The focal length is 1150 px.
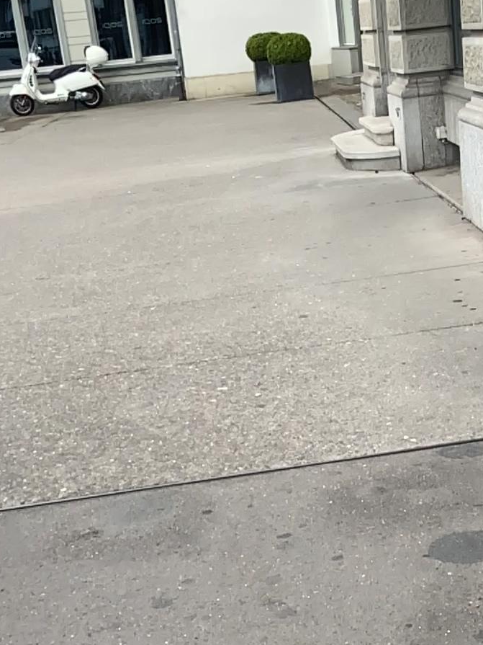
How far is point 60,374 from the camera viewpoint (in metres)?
4.60

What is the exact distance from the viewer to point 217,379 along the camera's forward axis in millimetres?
4223

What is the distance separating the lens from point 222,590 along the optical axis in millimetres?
2514

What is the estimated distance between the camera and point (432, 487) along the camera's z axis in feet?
9.67

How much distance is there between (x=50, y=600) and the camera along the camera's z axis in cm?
259

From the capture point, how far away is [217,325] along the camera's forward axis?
500cm
